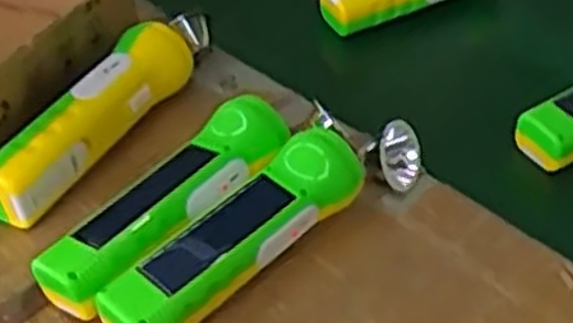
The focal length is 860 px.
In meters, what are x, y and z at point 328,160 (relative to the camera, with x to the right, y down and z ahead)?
(0.025, -0.001, 0.512)

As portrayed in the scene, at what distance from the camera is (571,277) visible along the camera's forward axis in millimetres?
487

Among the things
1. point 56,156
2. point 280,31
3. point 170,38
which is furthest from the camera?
point 280,31

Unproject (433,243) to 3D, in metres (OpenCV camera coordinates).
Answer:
(0.088, 0.049, 0.511)

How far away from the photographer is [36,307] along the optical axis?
489 mm

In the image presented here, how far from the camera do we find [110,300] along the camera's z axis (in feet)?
1.494

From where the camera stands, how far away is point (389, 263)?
49.9 centimetres

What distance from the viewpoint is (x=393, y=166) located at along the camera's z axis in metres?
0.545

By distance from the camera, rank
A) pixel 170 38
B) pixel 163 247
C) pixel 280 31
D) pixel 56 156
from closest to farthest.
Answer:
pixel 163 247 → pixel 56 156 → pixel 170 38 → pixel 280 31

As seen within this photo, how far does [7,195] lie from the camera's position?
1.669 ft

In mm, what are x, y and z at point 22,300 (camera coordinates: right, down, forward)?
(-144, 77, 493)

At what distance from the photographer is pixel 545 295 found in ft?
1.571

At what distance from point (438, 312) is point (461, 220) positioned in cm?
7.4

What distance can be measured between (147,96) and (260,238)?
158 mm

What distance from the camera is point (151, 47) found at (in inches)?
23.15

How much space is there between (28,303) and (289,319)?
143 mm

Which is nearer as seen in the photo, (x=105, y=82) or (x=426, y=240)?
(x=426, y=240)

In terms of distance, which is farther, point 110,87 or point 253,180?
point 110,87

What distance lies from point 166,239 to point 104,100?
0.119 meters

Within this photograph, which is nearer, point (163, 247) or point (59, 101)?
point (163, 247)

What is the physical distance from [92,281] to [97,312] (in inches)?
0.71

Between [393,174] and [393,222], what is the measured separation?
1.28 inches

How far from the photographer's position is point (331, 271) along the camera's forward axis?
0.497m
